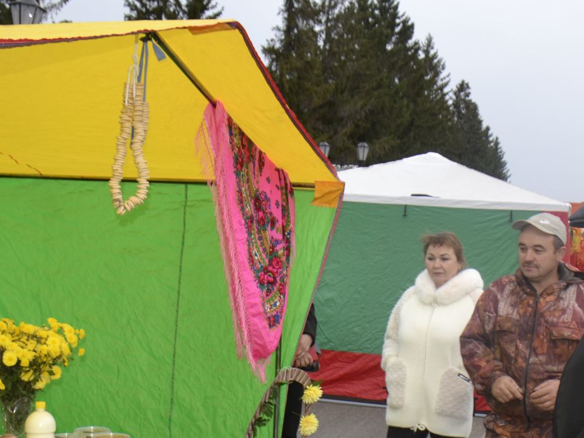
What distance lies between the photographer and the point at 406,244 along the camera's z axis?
353 inches

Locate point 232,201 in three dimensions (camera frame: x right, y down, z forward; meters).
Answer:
(-0.26, -0.07, 3.49)

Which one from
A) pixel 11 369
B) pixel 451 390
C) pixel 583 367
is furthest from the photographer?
pixel 451 390

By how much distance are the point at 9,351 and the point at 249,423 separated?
1.32 meters

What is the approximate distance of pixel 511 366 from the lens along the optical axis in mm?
3499

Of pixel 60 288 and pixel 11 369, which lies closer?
pixel 11 369

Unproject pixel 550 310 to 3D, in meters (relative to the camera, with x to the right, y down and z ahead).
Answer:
(1.14, 0.40, 3.39)

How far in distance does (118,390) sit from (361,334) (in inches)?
191

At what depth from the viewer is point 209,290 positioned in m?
4.25

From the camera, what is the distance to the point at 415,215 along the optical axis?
8867mm

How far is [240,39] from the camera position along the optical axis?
2.90 metres

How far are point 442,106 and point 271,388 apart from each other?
1882 inches

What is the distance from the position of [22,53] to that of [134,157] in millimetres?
560

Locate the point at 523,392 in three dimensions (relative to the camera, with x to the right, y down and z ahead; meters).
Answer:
(1.02, 0.77, 3.38)

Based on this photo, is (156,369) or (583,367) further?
(156,369)

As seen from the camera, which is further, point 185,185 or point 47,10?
point 47,10

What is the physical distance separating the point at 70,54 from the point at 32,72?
9.3 inches

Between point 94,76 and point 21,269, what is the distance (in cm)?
203

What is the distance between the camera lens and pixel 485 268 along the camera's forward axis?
342 inches

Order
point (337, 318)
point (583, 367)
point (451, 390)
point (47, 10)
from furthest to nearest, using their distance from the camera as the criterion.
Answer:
point (47, 10)
point (337, 318)
point (451, 390)
point (583, 367)

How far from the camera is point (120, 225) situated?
4.46m

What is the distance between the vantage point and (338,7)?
37585 millimetres

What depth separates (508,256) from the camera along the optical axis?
28.1ft
